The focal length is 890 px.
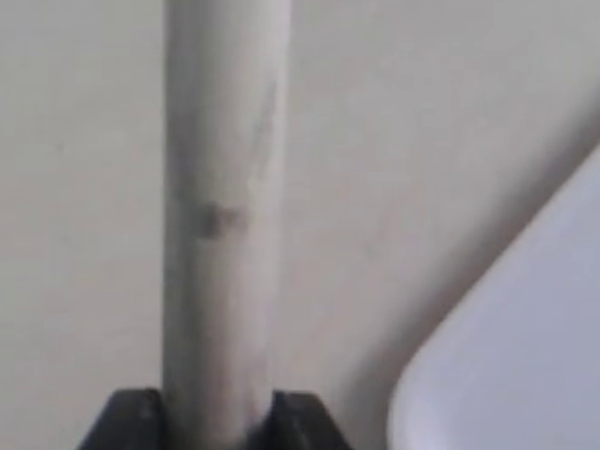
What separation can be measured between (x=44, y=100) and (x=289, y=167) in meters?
0.08

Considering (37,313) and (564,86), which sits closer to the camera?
(37,313)

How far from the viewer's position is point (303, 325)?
0.26m

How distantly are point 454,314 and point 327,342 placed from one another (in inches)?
1.44

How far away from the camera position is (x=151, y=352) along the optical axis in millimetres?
253

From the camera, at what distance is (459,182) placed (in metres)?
0.27

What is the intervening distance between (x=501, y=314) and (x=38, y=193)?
138 mm

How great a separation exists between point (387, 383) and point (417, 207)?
0.05 m

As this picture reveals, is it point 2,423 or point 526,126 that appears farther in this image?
point 526,126

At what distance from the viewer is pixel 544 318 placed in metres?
0.26

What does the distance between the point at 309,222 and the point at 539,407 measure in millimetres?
82

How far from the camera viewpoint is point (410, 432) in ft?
0.82

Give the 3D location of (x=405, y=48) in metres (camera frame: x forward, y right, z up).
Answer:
(0.272, 0.031, 0.053)

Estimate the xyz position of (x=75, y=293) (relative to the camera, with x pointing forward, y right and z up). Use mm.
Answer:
(254, -65, -20)

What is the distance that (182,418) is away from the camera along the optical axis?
0.349 feet

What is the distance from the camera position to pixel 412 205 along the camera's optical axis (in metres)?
0.27

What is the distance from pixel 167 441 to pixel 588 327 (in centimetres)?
18.4

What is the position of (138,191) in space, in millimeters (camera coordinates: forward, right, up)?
(260, -48, 10)

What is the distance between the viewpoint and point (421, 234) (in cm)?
26.5

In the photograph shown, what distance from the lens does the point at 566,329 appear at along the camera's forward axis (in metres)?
0.26
